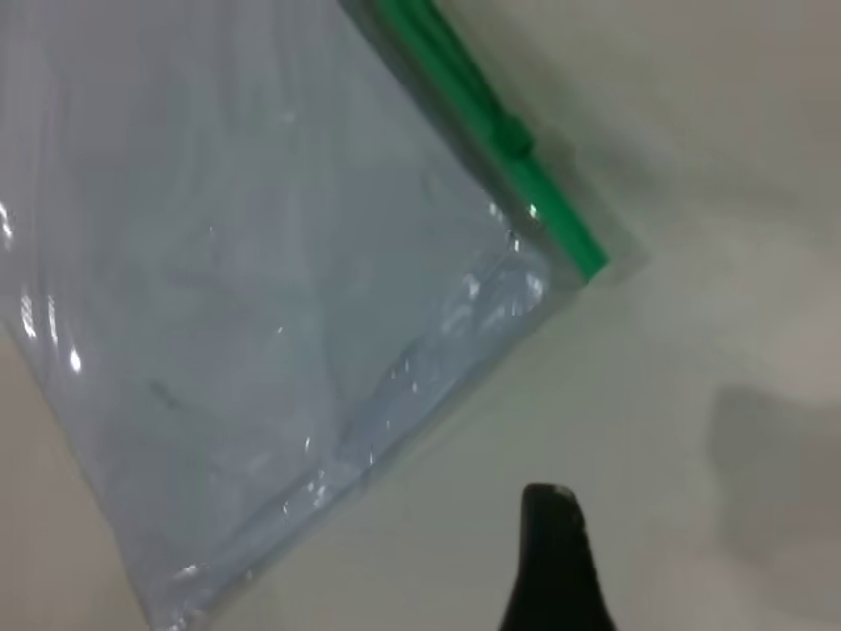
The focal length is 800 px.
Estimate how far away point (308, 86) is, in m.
0.276
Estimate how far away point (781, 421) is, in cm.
21.2
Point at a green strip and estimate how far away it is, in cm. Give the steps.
Position in the image: (415, 20)
Opposite edges: (480, 141), (513, 115)
Size in pixels = sqrt((513 - 480)^2 + (141 - 115)^2) = 42 px
True size: about 1.2 cm
Depth = focal length * true size / size in pixels = 800 * 1.2 / 42 = 22.9 cm
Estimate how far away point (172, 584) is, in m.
0.322
